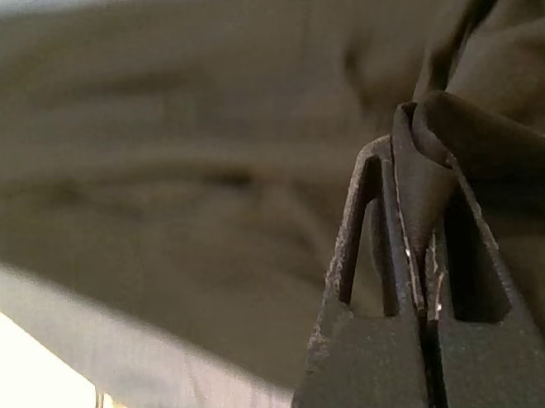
camera proximity pixel (250, 170) vs pixel (168, 396): pixel (250, 170)
straight-line distance pixel (102, 180) to pixel (182, 292) (centimetres): 8.1
sensor-to-pixel (119, 10) distance (centimetres): 32.7
